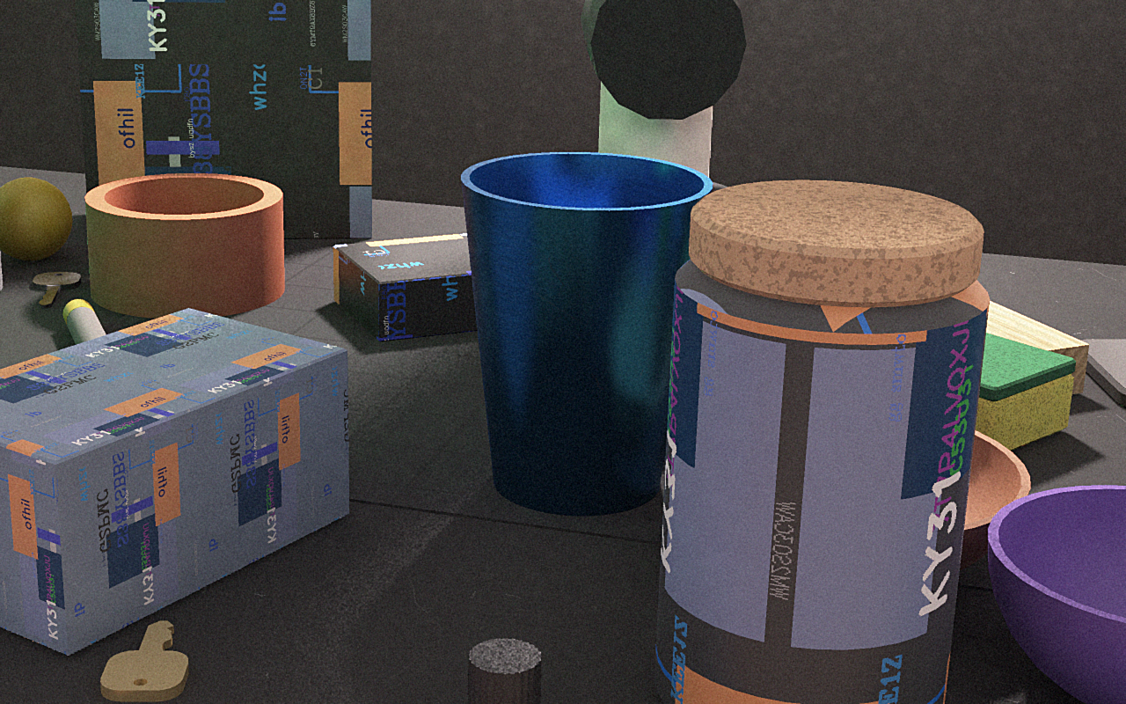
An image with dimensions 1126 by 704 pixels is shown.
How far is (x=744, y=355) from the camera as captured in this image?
1.436 ft

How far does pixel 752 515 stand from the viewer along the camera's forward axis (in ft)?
1.472

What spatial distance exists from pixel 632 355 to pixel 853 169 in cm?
67.7

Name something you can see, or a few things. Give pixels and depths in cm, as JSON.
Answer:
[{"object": "box", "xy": [161, 468], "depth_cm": 53.3}, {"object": "ball", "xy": [32, 219], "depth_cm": 88.7}]

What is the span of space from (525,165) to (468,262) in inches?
7.10

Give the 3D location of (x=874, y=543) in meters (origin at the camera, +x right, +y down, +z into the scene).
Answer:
(0.079, 0.049, 0.446)

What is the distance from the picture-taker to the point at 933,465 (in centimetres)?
44.6

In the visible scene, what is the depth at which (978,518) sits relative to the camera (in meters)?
0.596

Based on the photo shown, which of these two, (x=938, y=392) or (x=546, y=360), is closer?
(x=938, y=392)

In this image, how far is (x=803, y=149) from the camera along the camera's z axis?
1.243 metres

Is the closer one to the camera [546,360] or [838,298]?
[838,298]

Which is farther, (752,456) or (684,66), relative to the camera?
(684,66)

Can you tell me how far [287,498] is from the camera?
587mm

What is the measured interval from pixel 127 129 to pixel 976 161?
59.2cm

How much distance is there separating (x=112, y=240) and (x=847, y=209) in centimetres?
45.6

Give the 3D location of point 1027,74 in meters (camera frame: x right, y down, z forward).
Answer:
(0.315, -0.188, 1.191)

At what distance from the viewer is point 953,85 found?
120.5 centimetres

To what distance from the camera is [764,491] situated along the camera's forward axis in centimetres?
44.5
